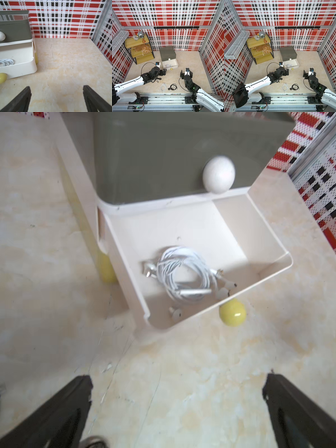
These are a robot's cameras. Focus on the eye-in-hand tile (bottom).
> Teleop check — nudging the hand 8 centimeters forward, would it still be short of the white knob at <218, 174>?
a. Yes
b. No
a. Yes
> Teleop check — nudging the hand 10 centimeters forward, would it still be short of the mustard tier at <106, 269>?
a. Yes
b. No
a. Yes
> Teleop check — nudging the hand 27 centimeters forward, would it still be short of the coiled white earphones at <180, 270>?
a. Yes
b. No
b. No
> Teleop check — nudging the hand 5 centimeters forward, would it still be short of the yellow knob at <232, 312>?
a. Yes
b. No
a. Yes
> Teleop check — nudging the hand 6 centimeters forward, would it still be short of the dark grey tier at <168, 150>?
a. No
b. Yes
b. Yes
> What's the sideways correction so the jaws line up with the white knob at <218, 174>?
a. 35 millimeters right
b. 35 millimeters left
a. 35 millimeters right
